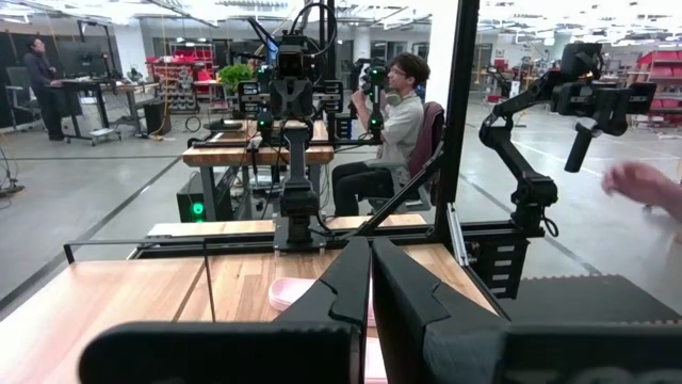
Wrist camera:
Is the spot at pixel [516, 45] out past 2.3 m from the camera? Yep
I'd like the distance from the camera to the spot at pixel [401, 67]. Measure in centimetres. I'd estimate 206.4 cm.
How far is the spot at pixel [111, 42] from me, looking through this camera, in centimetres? It's 487.4 cm away.
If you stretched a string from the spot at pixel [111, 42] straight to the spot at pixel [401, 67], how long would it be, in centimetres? My estimate is 482.8 cm.
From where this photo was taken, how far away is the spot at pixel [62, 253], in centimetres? About 239.9 cm.
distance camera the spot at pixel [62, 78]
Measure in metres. That's 4.849 m.
